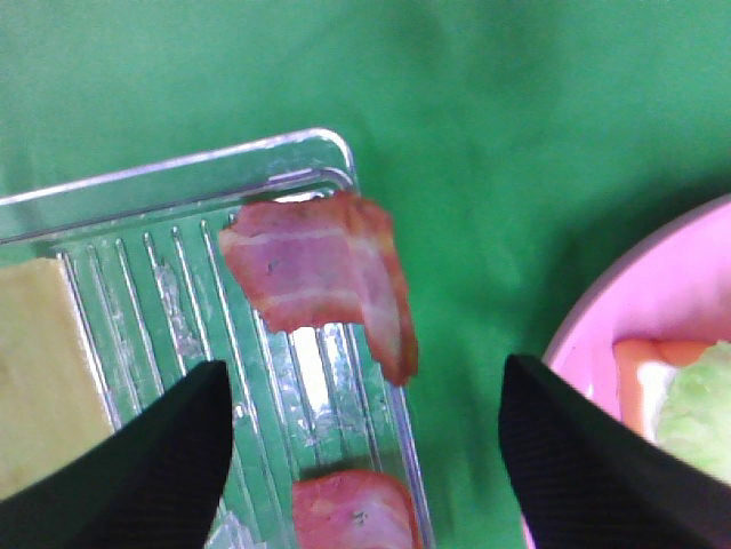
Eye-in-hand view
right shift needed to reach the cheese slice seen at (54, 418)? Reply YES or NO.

NO

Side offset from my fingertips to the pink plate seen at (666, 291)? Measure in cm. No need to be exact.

right by 11

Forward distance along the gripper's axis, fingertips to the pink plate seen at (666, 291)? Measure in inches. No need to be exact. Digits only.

3

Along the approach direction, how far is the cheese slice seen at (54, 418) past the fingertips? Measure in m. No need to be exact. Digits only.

0.07

